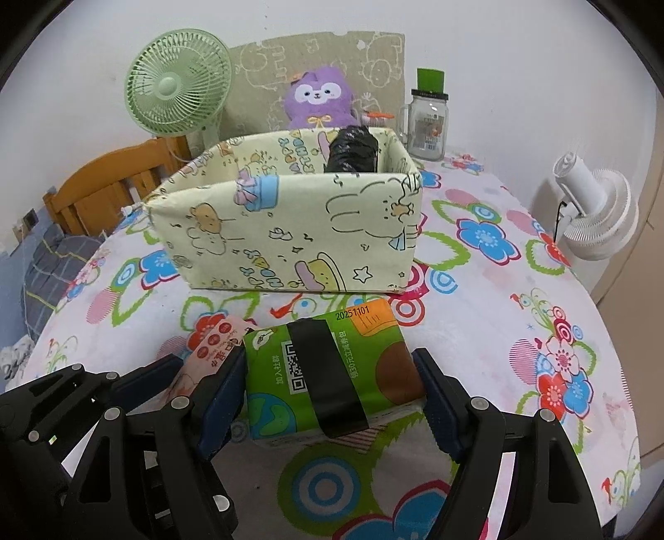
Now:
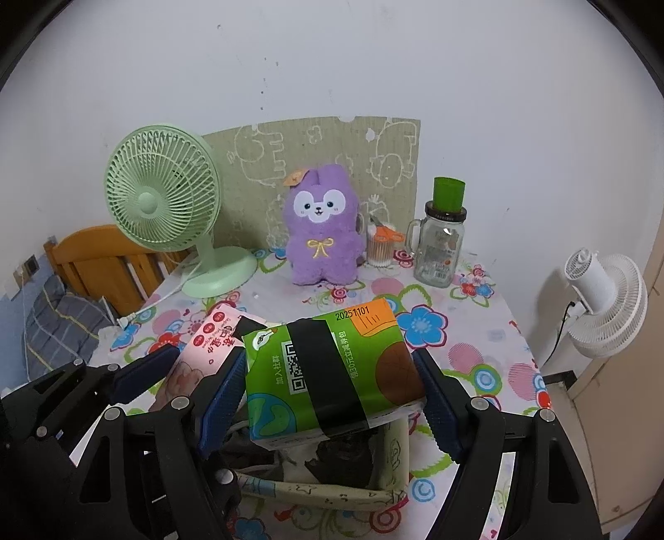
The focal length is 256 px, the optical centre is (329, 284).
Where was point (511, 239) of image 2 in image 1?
[498, 141]
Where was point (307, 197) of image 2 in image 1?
[307, 87]
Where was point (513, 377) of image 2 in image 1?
[511, 216]
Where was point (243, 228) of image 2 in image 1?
[246, 130]
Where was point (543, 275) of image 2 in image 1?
[534, 183]
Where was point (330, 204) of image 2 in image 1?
[327, 91]
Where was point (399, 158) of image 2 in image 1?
[387, 63]
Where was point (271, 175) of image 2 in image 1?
[273, 80]
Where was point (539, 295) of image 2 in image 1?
[532, 205]
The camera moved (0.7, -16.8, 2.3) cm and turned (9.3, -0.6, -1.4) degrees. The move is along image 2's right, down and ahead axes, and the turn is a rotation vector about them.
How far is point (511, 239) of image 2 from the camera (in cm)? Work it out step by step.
Same point in image 1: (498, 141)
Lens distortion: too large to triangulate
Depth ≈ 50.0 cm
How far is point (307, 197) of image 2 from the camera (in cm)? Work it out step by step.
Same point in image 1: (307, 87)
Lens distortion: too large to triangulate
Depth ≈ 43.1 cm
